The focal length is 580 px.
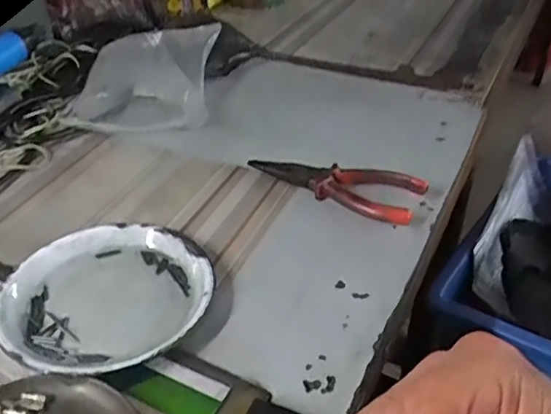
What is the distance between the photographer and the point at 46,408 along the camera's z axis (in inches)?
12.20

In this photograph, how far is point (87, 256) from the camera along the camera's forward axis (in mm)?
421

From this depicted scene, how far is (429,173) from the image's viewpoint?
62.8cm

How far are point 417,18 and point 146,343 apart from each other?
688 mm

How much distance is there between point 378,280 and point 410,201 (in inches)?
3.86

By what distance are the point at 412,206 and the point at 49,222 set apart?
28.9 centimetres

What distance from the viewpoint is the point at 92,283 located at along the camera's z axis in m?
0.397

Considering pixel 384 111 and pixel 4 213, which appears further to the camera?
pixel 384 111

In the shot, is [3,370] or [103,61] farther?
[103,61]

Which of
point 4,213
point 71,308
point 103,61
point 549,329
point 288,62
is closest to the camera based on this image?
point 71,308

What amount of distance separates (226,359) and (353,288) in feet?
0.326

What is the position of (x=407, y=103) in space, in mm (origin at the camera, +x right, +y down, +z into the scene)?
(141, -112, 628)

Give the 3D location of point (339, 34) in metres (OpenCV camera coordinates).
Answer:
(0.079, -0.213, 0.722)

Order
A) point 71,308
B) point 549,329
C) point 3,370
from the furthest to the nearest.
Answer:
point 549,329 > point 71,308 > point 3,370

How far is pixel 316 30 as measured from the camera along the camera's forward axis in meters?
0.733

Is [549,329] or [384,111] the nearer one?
[549,329]

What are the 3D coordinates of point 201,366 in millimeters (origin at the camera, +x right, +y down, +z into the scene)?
(-43, 94, 343)

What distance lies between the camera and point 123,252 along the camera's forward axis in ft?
1.398

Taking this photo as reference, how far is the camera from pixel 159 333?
0.360 m

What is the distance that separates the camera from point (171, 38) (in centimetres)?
64.6

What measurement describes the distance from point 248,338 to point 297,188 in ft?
0.521

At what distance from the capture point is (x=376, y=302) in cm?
38.5

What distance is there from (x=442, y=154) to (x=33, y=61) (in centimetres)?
46.7
